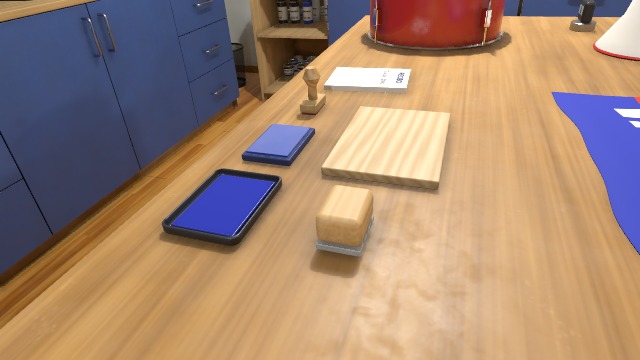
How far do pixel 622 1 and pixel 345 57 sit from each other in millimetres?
1727

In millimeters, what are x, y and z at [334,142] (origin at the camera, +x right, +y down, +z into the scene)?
(20, -53, 579)

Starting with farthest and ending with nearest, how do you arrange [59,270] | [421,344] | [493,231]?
[59,270], [493,231], [421,344]

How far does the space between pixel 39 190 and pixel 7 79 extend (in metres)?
0.395

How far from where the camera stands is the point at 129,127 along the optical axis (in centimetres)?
185.2

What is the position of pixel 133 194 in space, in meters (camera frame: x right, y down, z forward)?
(-0.870, 0.068, 1.909)

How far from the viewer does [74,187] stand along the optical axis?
1619mm

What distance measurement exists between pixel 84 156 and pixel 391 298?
5.453 feet

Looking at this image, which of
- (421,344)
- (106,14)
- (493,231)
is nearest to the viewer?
(421,344)

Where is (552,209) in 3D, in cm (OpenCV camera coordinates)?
(24.0, 3.0, 42.3)

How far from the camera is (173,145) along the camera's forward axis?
2160 millimetres

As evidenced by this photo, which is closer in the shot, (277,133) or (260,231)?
(260,231)

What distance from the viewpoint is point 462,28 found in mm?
919

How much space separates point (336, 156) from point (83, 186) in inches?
59.21

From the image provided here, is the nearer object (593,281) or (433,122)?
(593,281)

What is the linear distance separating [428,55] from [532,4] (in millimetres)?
1470

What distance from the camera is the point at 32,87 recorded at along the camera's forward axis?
1.410 m

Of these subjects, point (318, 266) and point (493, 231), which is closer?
point (318, 266)

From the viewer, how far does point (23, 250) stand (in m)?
1.454

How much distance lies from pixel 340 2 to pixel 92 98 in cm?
138.6

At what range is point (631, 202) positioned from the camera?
1.392 ft

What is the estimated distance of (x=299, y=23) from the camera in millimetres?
2796

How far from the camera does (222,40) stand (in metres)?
2.467
